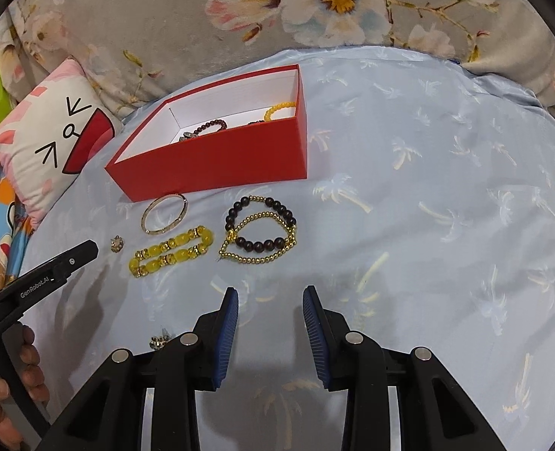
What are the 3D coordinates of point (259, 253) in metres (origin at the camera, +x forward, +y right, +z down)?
(0.177, -0.013, 0.021)

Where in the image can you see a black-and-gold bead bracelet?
(261, 228)

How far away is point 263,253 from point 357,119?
209 millimetres

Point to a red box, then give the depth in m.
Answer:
(222, 160), 0.204 m

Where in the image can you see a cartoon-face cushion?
(49,145)

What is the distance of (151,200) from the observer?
0.256 meters

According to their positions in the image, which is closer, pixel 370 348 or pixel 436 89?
pixel 370 348

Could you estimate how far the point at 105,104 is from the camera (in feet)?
1.586

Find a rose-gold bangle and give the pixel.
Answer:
(165, 213)

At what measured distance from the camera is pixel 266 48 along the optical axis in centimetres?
41.0

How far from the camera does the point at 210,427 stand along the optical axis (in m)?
0.101

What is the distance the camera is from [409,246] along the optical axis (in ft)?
0.494

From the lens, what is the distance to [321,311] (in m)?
0.096

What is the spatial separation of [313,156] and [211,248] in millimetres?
136

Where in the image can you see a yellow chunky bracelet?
[172, 251]

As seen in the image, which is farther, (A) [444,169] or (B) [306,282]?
(A) [444,169]

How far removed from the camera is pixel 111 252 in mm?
218

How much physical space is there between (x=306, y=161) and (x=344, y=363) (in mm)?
192

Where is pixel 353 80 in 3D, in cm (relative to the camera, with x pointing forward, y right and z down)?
(31.6, 12.6, -23.9)

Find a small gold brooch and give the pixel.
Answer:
(117, 244)

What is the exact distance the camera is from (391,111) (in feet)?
0.863

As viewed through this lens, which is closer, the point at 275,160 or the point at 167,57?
the point at 275,160

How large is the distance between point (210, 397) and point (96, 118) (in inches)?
25.80
